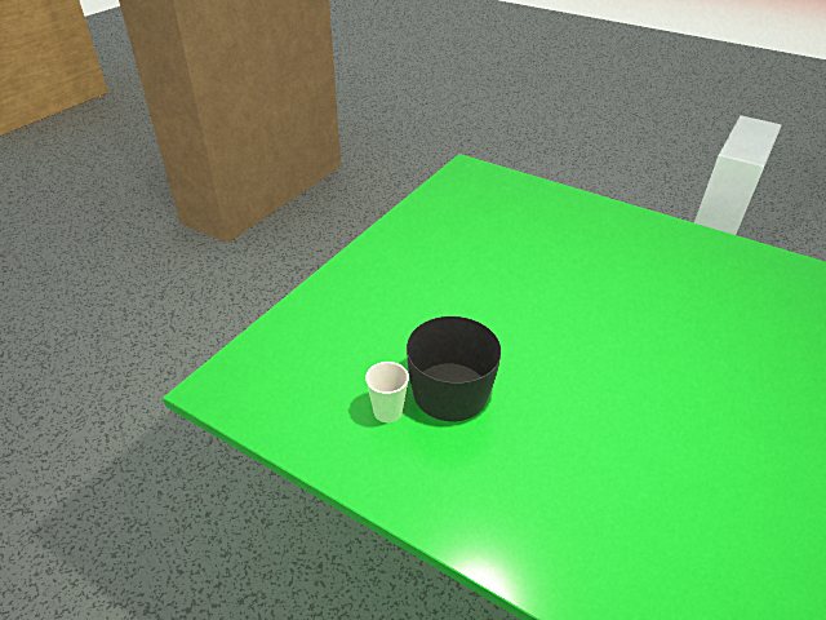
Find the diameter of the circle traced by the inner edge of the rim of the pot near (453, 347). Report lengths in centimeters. About 17.1 centimeters
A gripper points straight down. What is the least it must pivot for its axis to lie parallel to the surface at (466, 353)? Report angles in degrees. About 8°
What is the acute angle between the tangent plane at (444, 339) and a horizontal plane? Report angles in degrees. About 84°
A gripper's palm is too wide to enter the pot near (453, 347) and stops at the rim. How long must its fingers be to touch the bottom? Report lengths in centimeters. About 11.8 centimeters
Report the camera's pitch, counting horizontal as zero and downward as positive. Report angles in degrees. About 41°
